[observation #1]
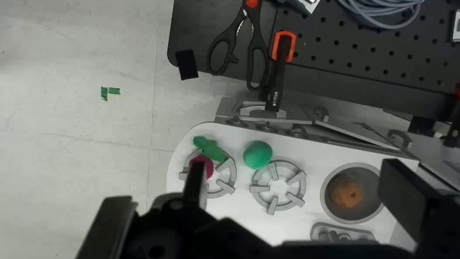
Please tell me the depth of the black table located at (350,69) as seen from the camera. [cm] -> 55.9 centimetres
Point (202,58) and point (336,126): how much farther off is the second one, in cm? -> 26.1 centimetres
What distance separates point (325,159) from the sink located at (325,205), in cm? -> 12.0 centimetres
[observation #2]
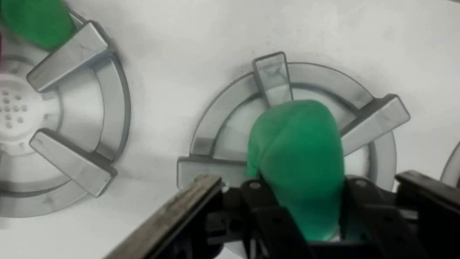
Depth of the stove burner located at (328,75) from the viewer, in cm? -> 20.0 centimetres
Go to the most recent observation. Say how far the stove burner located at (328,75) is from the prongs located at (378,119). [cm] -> 4.0 centimetres
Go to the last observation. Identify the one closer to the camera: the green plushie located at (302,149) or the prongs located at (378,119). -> the green plushie
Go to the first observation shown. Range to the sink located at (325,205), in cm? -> 77.5 centimetres
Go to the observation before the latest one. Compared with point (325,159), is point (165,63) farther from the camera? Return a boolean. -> true
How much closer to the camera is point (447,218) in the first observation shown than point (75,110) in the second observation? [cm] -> 9.2 centimetres
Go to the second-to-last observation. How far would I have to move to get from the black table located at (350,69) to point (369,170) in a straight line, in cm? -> 30.9 centimetres
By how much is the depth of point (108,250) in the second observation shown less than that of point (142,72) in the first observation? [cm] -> 101.3 centimetres
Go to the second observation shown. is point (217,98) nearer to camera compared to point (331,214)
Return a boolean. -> false
